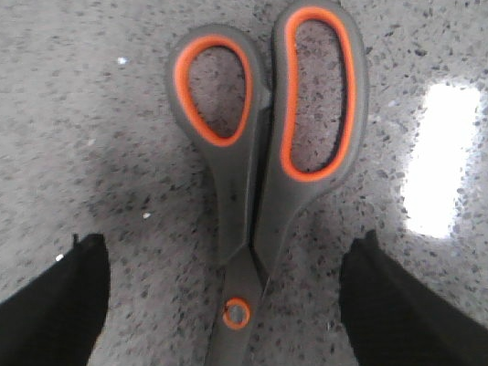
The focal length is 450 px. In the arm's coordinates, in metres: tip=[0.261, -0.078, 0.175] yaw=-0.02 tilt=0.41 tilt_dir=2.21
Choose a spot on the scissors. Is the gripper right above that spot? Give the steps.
Scissors: pixel (260, 188)
Where the gripper would land: (260, 225)
Error right in the picture ≈ -0.001 m
Error up in the picture ≈ 0.013 m
Picture right, in the arm's axes = (cos(yaw), sin(yaw)) = (cos(-0.02), sin(-0.02)) = (1.000, -0.020)
Picture up, in the arm's axes = (-sin(yaw), cos(yaw)) = (0.020, 1.000)
Move = error right * picture right + error up * picture up = -0.001 * (1.000, -0.020) + 0.013 * (0.020, 1.000) = (-0.001, 0.013) m
Goal = tip + move = (0.261, -0.078) + (-0.001, 0.013) = (0.260, -0.065) m
Length of the move = sqrt((-0.001)^2 + 0.013^2) = 0.013 m
Lined up (within 0.02 m)? 0.013 < 0.02, so yes
